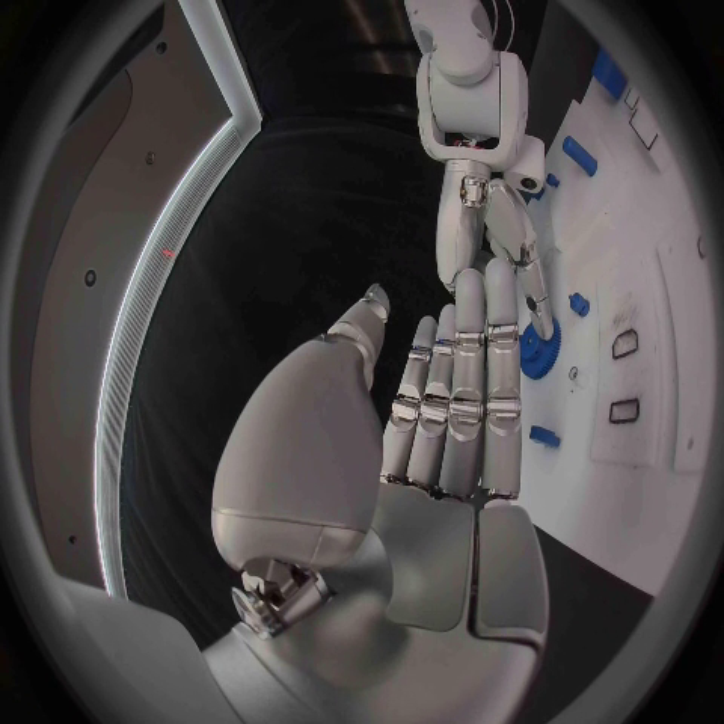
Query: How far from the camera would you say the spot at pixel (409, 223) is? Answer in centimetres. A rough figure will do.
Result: 66 centimetres
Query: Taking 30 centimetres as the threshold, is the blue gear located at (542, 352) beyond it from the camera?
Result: no
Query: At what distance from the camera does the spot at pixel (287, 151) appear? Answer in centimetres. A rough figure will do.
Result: 83 centimetres
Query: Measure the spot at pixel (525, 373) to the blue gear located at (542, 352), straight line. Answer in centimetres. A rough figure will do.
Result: 3 centimetres
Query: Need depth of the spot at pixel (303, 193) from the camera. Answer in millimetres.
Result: 744 millimetres
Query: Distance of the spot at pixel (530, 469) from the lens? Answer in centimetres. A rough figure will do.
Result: 15 centimetres
